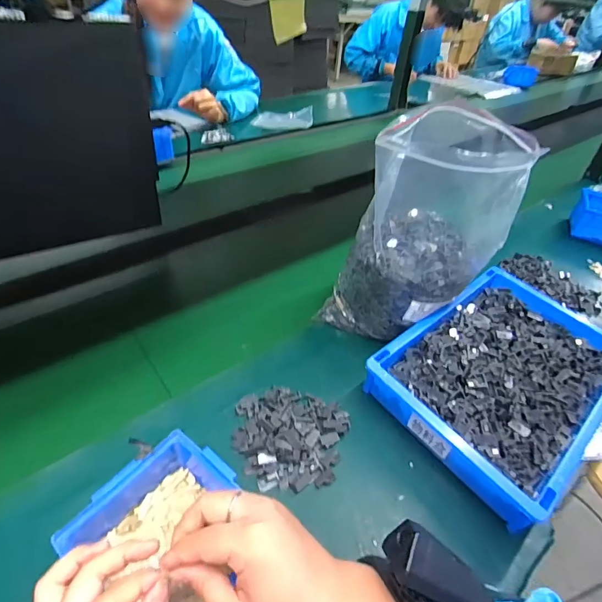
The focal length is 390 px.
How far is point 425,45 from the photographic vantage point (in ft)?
6.01

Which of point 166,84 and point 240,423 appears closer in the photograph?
point 240,423

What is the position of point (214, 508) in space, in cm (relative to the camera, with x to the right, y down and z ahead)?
(-6.0, 14.3, 28.1)

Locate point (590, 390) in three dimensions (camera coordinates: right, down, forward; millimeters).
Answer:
(357, 109, 496)

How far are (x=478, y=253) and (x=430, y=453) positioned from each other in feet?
0.82

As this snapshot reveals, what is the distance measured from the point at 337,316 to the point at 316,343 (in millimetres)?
59

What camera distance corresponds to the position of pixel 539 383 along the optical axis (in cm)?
49.3

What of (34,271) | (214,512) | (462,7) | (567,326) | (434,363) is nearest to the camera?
(214,512)

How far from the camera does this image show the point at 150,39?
1.12 meters

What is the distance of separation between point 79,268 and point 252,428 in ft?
1.43

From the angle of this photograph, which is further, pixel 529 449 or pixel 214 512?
pixel 529 449

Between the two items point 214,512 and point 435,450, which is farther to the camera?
point 435,450

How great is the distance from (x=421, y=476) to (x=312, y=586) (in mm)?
221

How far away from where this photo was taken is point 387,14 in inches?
73.46

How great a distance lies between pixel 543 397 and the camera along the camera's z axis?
0.48m

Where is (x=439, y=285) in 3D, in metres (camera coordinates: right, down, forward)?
(0.167, -0.020, 0.474)

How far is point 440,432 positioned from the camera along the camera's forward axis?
41.0 centimetres

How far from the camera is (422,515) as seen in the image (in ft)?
1.37

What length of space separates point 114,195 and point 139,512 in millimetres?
479

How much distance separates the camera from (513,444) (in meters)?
0.43

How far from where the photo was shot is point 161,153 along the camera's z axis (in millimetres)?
920

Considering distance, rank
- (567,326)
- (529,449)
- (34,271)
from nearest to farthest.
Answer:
1. (529,449)
2. (567,326)
3. (34,271)

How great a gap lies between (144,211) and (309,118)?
2.608 feet
